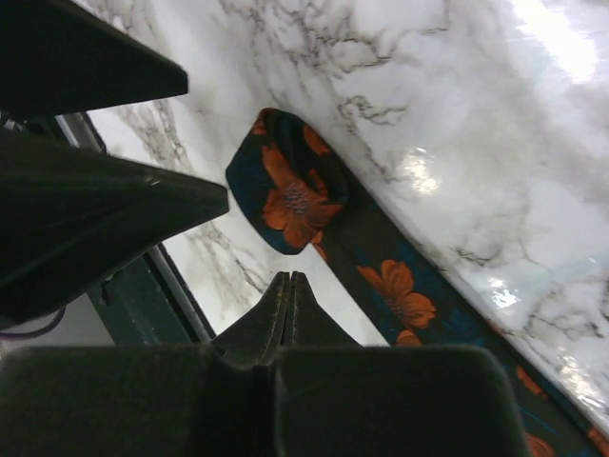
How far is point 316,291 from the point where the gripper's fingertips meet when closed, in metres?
0.082

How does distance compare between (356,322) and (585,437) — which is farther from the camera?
(356,322)

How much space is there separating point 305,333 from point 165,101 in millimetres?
234

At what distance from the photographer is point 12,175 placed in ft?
0.274

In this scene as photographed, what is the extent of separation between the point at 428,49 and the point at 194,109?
15.5 centimetres

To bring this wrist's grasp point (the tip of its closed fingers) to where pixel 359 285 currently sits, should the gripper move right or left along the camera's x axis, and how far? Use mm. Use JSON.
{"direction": "right", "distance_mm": 34}

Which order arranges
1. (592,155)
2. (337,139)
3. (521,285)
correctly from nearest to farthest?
(592,155)
(521,285)
(337,139)

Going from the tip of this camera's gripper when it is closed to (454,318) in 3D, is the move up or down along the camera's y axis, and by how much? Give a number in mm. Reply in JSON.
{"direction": "down", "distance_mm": 20}

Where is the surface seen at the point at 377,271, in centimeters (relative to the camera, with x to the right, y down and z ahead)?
(3.5, 2.0, 18.5)

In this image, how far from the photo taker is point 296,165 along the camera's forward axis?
0.175 m

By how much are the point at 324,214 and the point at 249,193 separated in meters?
0.040

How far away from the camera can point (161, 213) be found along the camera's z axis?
0.412 ft

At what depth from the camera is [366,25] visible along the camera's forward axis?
6.76 inches

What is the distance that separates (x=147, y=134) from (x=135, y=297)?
0.158m

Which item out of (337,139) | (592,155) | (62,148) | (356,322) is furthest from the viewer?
(356,322)

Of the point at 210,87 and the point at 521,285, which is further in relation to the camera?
the point at 210,87

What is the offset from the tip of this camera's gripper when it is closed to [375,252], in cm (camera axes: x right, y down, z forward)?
(4.0, -0.9, 3.5)

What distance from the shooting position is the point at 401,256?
0.577ft

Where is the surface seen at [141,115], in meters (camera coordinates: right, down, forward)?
(-0.126, -0.087, 0.282)

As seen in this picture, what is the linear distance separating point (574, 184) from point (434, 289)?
70 millimetres

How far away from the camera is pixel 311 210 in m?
0.163

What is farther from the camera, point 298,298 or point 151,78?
point 151,78

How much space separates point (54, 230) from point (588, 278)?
0.191m

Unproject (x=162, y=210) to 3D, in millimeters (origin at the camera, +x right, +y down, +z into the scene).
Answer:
(-49, -7, 125)

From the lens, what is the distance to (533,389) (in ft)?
0.524

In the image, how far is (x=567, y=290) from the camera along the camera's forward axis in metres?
0.153

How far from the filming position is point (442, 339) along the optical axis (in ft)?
0.570
